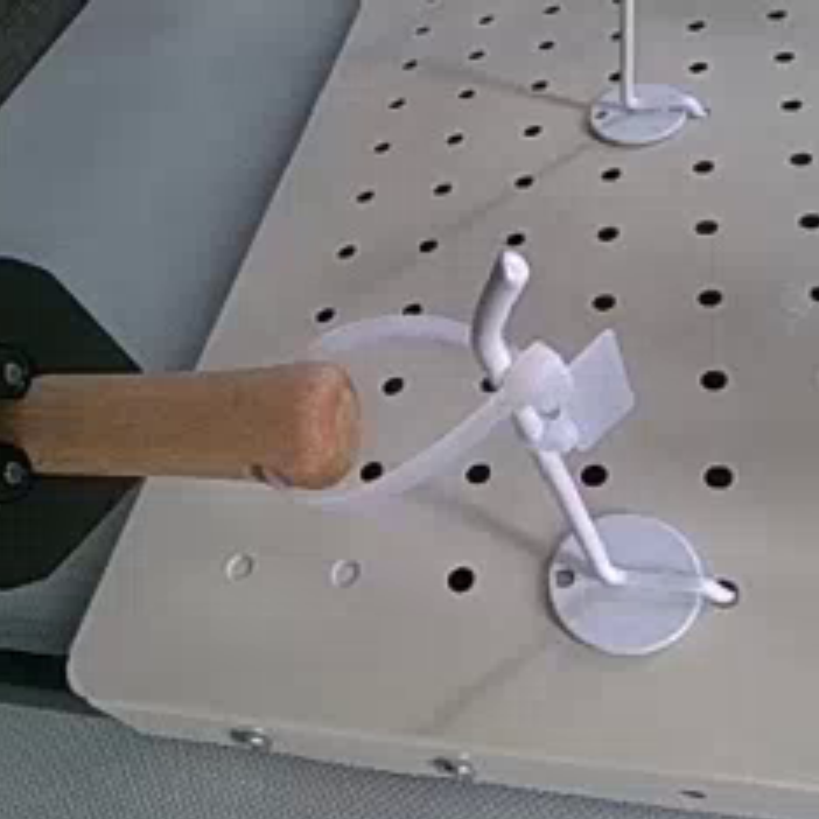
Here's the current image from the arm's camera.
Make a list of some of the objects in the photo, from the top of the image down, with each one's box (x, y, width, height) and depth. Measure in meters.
white metal hook: [592, 0, 115, 147]; 0.261 m
white metal hook: [472, 252, 154, 332]; 0.083 m

